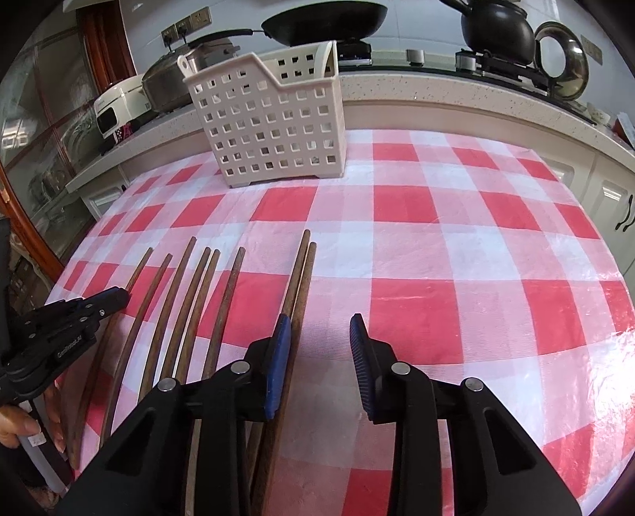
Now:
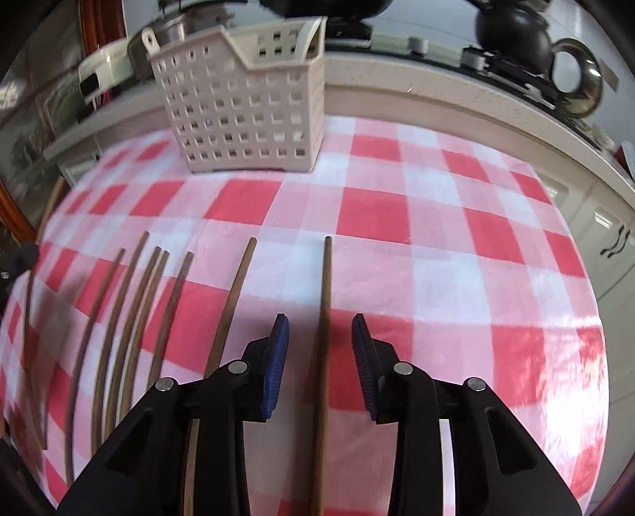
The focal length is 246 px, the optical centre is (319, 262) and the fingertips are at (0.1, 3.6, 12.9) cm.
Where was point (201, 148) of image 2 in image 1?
[238, 162]
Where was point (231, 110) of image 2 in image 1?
[266, 125]
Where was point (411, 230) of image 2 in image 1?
[437, 213]
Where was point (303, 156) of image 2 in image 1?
[334, 162]
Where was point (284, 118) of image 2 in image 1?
[314, 129]
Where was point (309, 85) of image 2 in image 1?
[333, 98]
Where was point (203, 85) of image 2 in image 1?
[239, 104]
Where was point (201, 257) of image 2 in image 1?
[253, 251]
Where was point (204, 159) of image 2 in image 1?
[242, 173]
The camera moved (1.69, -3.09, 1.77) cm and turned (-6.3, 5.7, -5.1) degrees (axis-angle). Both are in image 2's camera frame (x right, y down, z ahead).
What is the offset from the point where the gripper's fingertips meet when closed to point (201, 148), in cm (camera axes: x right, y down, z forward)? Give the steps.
Same point in image 1: (238, 162)
Lens distortion: too large to triangulate
Depth ≈ 20.5 cm
Right of the camera ≈ -11.8 cm
Down from the camera ≈ -11.4 cm
From the fingertips = (right, down, depth) − fingertips = (-11.8, -11.4, 20.5) − (0.1, 3.6, 12.9) = (-11.9, -15.0, 7.6) cm
Between the fingers? no
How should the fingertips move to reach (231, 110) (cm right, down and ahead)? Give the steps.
Same point in image 1: (266, 125)
Lens distortion: too large to triangulate
Depth ≈ 16.9 cm
Right of the camera ≈ -7.4 cm
Down from the camera ≈ -12.9 cm
From the fingertips = (right, down, depth) − fingertips = (-7.4, -12.9, 16.9) − (0.1, 3.6, 12.9) = (-7.5, -16.5, 4.0) cm
Between the fingers? no
